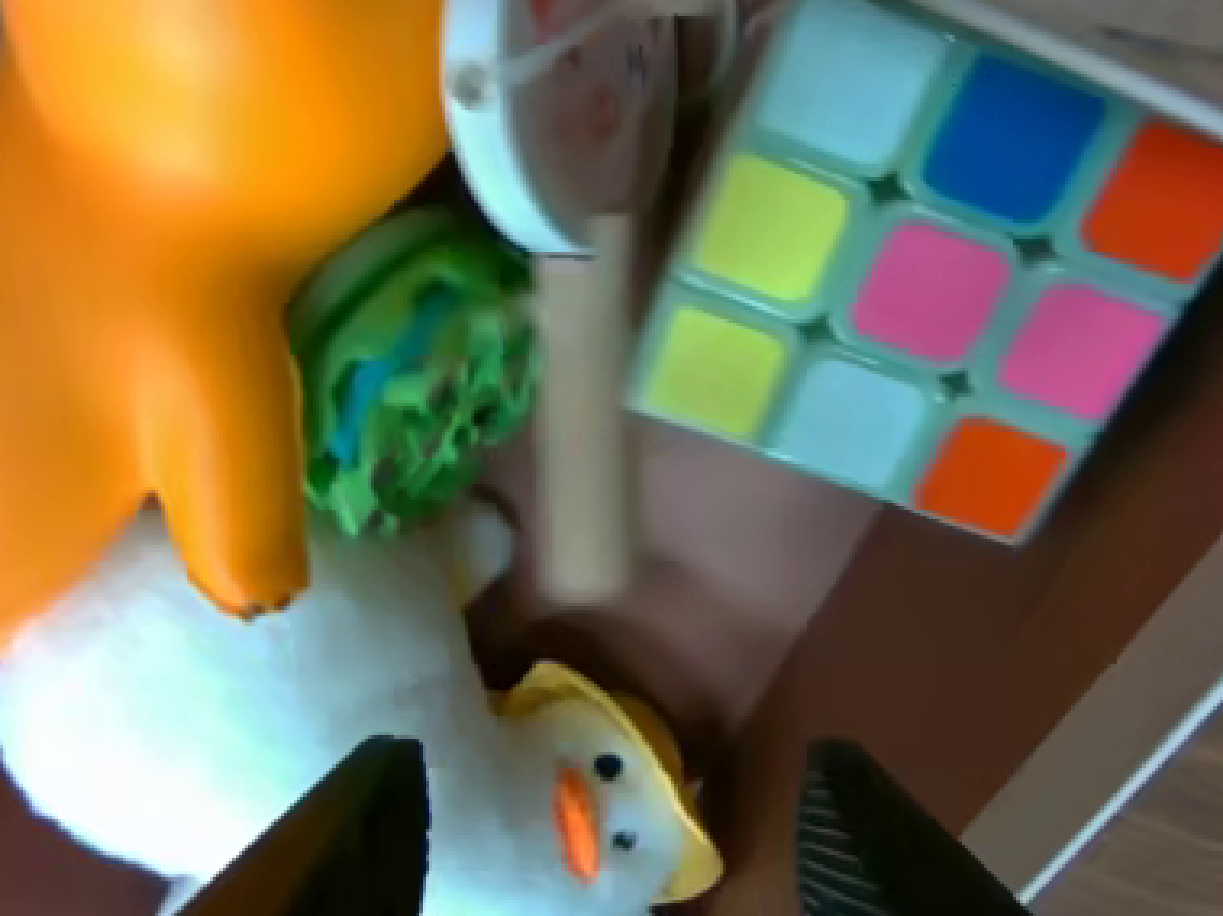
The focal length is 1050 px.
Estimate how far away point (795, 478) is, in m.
0.20
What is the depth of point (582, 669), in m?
0.23
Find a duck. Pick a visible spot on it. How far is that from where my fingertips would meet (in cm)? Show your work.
Where the fingertips would meet: at (588, 799), depth ≈ 9.5 cm
Duck: at (182, 714), depth ≈ 15.5 cm
Ahead = object depth - fingertip depth = 15.5 - 9.5 = 6.0 cm
Right of the fingertips ≈ -6.0 cm
Down from the fingertips ≈ 1.0 cm
Straight-line distance = sqrt(ahead^2 + right^2 + down^2) = sqrt(6.0^2 + (-6.0)^2 + 1.0^2) = 8.5 cm
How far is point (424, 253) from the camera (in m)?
0.15
